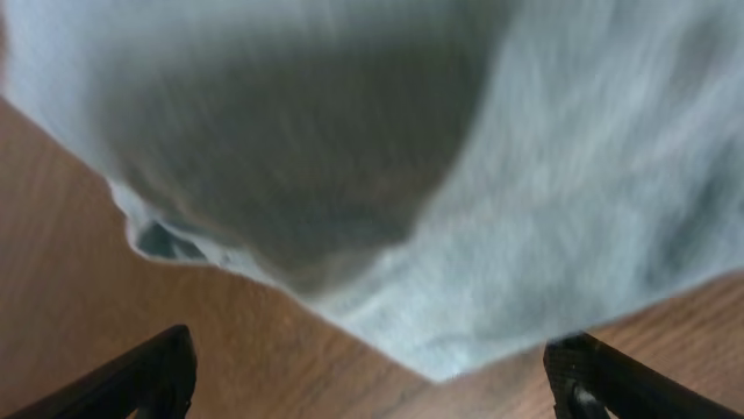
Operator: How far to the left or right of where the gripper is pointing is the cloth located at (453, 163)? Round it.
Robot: 1 in to the right
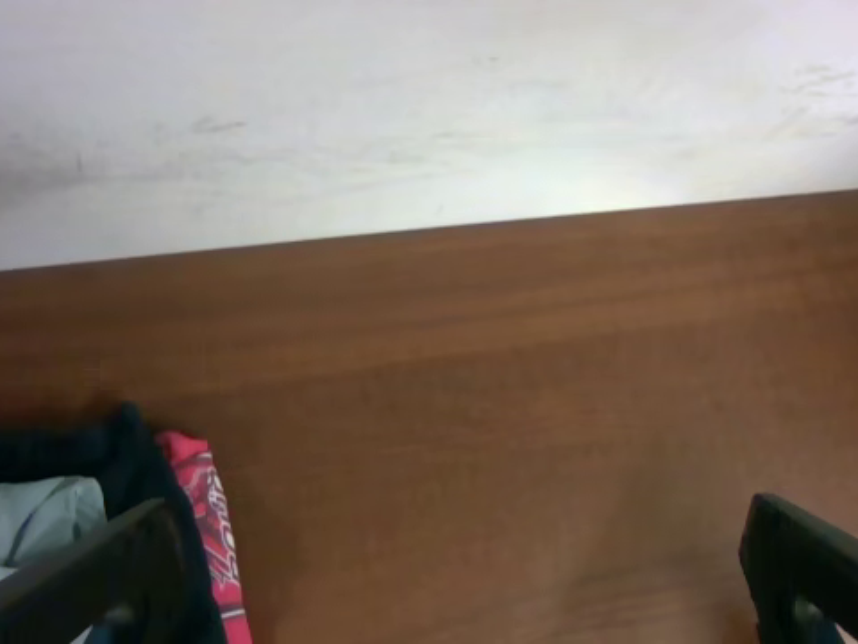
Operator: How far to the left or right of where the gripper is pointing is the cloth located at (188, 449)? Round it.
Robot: 9 in to the left
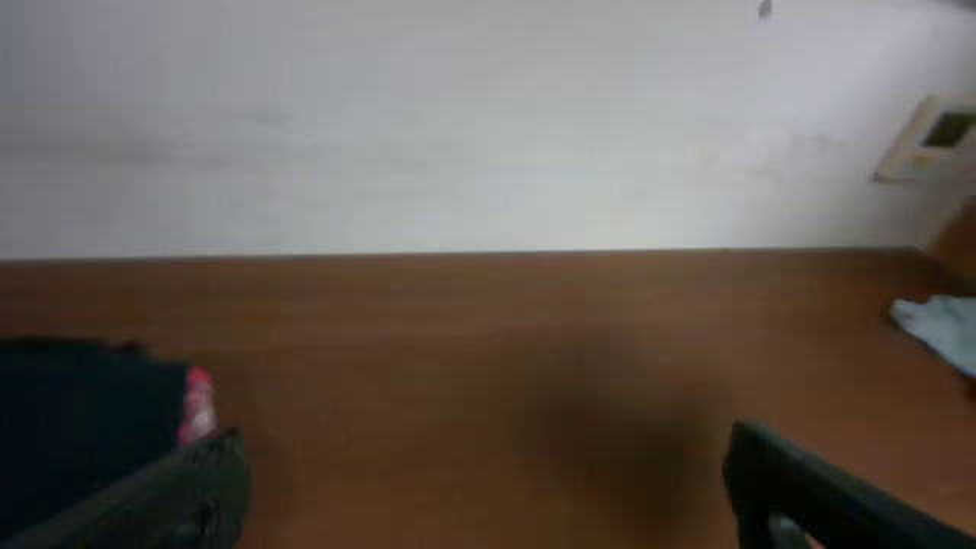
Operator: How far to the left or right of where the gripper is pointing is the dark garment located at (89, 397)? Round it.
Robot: 10 in to the left
